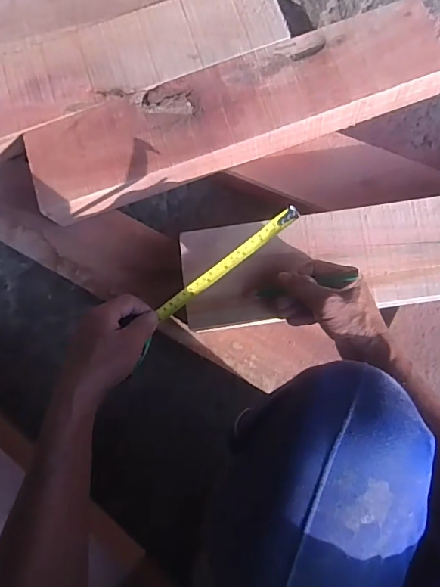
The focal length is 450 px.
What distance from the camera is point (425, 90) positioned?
602mm

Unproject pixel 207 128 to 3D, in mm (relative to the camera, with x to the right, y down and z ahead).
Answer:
(-15, -218, 599)

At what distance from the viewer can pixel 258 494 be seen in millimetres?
309

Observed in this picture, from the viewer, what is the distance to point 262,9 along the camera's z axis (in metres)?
0.62

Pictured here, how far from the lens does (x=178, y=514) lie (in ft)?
2.01

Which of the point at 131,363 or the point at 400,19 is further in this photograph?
the point at 400,19

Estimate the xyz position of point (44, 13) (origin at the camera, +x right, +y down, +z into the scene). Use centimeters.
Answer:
(-24.9, -39.8, 66.6)

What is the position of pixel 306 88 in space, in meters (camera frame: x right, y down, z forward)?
(0.115, -0.270, 0.589)

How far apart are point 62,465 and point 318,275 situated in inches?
12.33

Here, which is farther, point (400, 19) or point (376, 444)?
point (400, 19)

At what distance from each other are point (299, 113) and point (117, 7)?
0.31 metres

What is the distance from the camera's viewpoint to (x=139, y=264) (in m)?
0.65

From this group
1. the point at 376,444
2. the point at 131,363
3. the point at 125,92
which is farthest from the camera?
the point at 125,92

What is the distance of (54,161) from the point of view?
2.039 ft

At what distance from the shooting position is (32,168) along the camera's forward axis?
0.62m

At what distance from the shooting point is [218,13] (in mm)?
624

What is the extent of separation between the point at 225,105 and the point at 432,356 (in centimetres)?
42.5

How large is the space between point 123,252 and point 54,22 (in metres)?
0.34

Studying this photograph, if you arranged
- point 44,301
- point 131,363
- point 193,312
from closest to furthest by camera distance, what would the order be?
point 131,363, point 193,312, point 44,301

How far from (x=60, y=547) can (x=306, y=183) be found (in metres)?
0.51

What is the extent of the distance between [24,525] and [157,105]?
509mm

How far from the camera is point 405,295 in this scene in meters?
0.52

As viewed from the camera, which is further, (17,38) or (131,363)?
(17,38)
